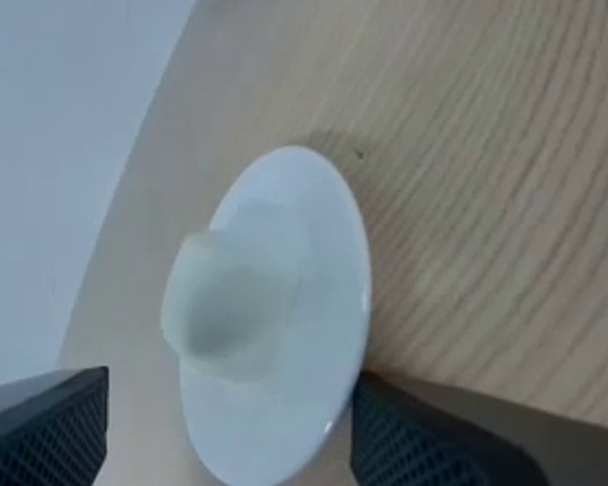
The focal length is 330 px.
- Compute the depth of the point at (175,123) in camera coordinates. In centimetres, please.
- 33.1 cm.
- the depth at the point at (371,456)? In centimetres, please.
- Roughly 8.1 cm.
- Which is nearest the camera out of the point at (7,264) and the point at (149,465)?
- Should be the point at (149,465).
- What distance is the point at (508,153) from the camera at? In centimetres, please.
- Its depth is about 9.3 cm.
